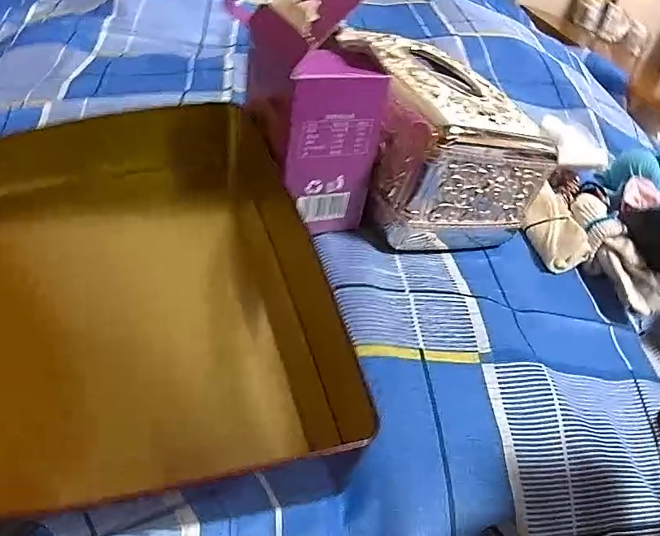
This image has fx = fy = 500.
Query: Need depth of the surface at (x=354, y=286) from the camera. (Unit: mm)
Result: That's 309 mm.
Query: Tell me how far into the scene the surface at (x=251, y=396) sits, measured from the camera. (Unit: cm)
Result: 24.4 cm.
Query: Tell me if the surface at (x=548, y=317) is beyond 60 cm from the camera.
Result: no
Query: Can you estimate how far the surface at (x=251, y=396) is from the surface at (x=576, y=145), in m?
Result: ~0.481 m
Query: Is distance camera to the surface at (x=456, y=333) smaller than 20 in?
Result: yes
